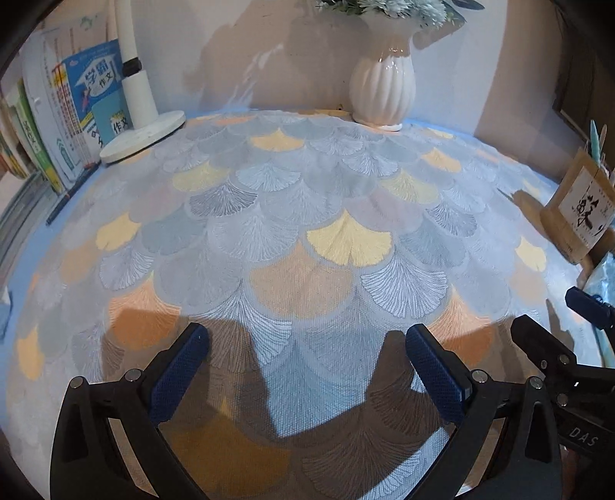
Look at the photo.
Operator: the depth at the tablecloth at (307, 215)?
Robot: Roughly 16.3 cm.
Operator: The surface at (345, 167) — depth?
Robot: I'd estimate 20.1 cm.
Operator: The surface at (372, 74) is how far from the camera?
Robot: Estimated at 21.3 cm.
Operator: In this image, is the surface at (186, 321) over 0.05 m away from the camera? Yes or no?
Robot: yes
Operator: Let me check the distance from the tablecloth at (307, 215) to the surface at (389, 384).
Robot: roughly 11.8 cm
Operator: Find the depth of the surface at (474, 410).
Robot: 4.4 cm or so.
